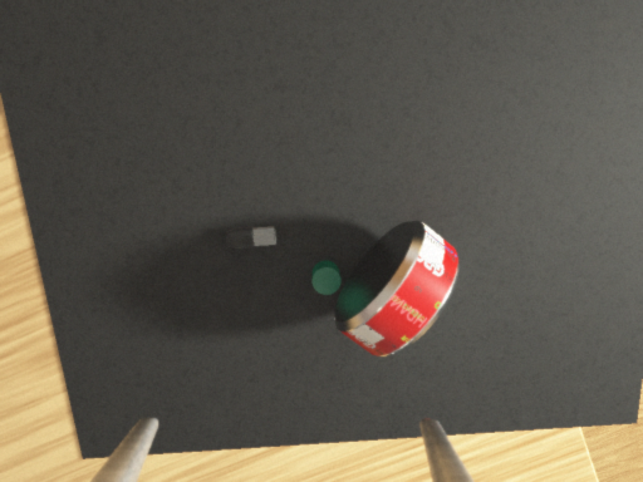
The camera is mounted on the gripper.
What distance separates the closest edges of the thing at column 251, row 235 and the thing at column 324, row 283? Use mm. 33 mm
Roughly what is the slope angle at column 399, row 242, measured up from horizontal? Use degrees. 90 deg
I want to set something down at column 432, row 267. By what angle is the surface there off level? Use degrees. 40 deg
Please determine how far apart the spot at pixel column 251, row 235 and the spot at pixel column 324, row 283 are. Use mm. 60 mm
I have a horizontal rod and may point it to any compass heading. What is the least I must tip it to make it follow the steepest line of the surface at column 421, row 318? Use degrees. 3 deg
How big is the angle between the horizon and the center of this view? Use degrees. 76 deg
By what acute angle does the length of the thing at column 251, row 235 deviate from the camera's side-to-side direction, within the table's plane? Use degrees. 4 deg
